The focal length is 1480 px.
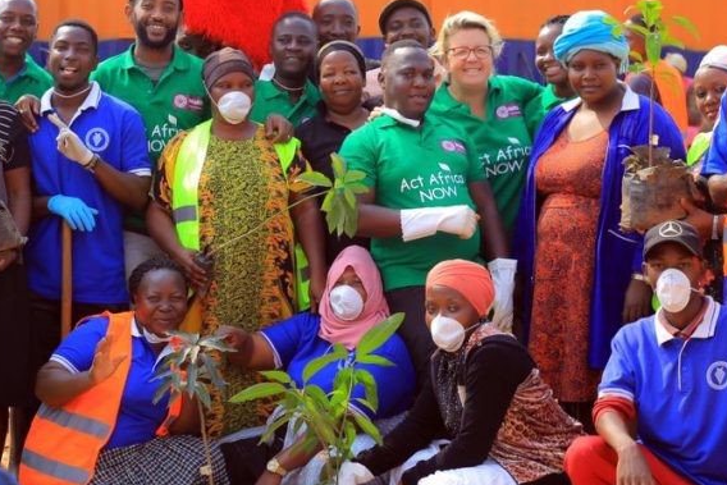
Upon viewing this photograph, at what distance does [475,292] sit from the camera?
16.8ft

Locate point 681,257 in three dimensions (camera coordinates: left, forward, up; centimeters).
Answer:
(-104, 491, -5)

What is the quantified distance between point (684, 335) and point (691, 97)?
17.1 ft

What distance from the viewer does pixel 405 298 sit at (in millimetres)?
5672

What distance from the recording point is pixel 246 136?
5.87m

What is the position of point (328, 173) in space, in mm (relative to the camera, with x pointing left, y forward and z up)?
(142, 5963, 279)

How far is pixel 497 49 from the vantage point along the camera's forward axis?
6265mm

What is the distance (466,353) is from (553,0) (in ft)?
32.3

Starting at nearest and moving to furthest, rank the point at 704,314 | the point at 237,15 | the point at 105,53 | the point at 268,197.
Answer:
1. the point at 704,314
2. the point at 268,197
3. the point at 237,15
4. the point at 105,53

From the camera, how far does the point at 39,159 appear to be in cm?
576

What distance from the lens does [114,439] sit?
18.2 ft

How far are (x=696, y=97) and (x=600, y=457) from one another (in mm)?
2141

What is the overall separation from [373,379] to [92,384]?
1.09m

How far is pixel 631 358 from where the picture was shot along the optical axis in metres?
5.02

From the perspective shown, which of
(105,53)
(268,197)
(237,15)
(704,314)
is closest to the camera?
(704,314)

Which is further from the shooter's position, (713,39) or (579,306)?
(713,39)

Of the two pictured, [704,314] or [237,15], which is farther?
[237,15]

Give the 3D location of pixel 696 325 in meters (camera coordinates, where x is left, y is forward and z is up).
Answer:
(-1.08, 4.88, -0.27)

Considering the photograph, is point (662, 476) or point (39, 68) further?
point (39, 68)

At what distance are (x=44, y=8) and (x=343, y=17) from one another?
288 inches

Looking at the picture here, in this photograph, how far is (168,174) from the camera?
19.2 feet

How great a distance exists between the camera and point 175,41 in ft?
21.4

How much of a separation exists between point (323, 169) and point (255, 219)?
390mm
